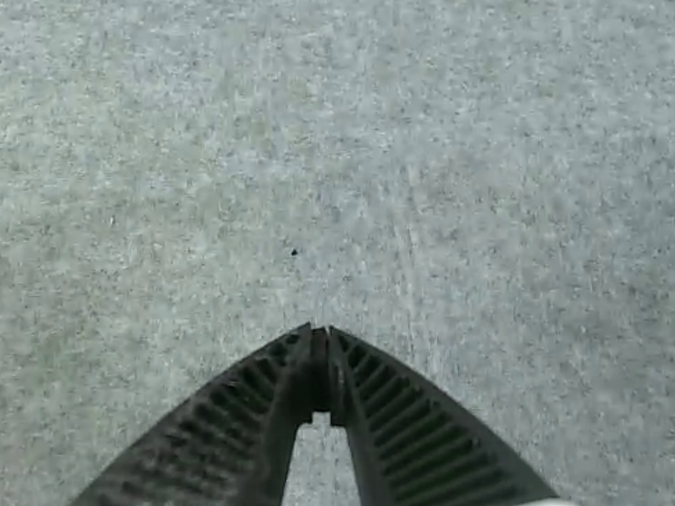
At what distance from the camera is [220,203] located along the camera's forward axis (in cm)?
32.4

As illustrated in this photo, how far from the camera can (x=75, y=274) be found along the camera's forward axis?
1.013 ft

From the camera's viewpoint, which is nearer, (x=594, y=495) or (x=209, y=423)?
(x=209, y=423)

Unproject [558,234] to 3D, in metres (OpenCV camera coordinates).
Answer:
(0.109, -0.009, 0.307)

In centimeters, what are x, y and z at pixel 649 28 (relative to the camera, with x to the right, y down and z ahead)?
(17.1, -12.3, 33.4)

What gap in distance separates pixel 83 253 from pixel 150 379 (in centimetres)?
7.1

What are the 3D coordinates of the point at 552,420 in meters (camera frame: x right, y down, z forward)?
(0.096, 0.075, 0.282)

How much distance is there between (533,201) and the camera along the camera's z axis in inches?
12.33

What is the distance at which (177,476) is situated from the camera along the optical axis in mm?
89

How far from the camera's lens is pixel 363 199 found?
323 millimetres

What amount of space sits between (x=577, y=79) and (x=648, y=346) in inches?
5.64

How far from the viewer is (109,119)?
1.097 feet

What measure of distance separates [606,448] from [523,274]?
0.085 metres

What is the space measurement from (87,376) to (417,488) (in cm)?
24.2

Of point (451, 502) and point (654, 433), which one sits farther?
point (654, 433)

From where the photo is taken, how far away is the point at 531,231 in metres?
0.309

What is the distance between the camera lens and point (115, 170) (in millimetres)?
326

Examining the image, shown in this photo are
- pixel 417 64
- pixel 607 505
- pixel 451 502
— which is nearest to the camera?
pixel 451 502

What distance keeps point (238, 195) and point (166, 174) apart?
0.127 ft

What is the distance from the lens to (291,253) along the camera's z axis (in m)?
0.315

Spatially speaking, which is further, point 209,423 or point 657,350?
point 657,350

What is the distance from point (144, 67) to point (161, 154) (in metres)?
0.053

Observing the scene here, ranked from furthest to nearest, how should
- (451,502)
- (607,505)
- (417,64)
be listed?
(417,64) → (607,505) → (451,502)
